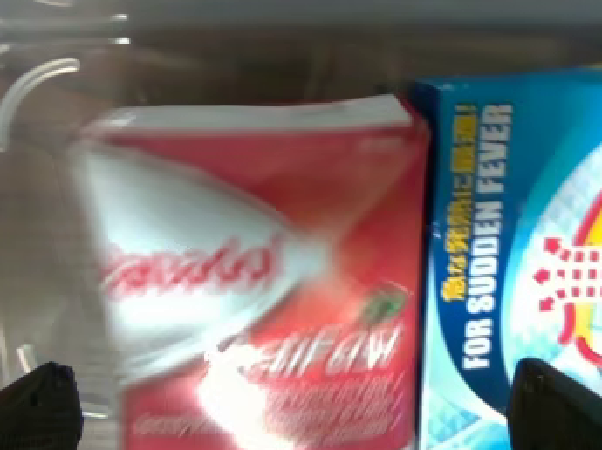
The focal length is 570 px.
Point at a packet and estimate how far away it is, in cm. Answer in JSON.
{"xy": [253, 201], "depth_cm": 11.5}
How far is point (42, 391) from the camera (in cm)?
8.4
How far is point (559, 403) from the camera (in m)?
0.080
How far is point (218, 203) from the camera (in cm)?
11.4
